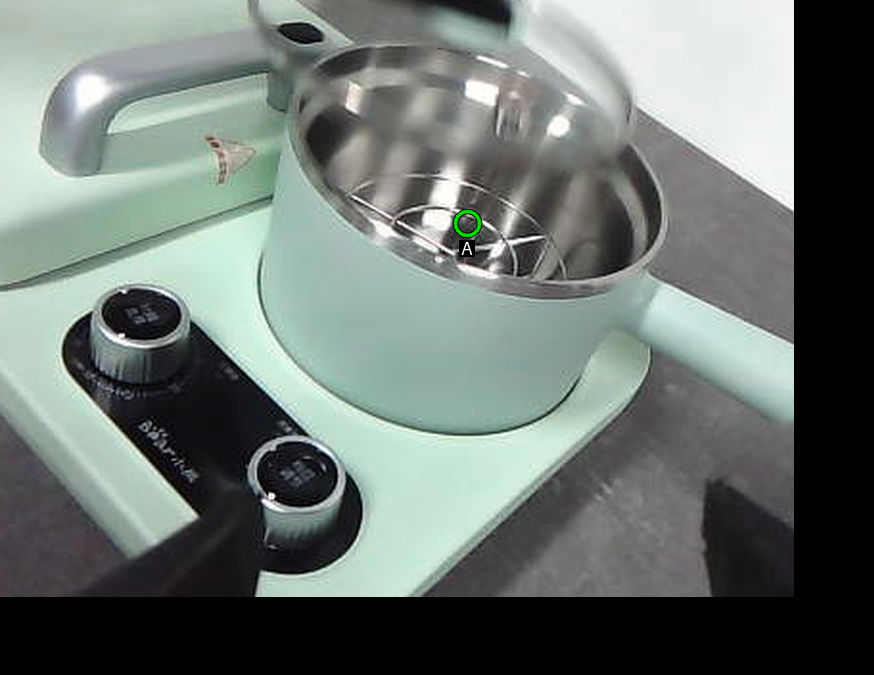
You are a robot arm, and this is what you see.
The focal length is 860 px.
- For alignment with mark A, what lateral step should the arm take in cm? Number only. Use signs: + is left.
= 0.8
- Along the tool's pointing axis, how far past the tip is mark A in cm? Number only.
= 28.3
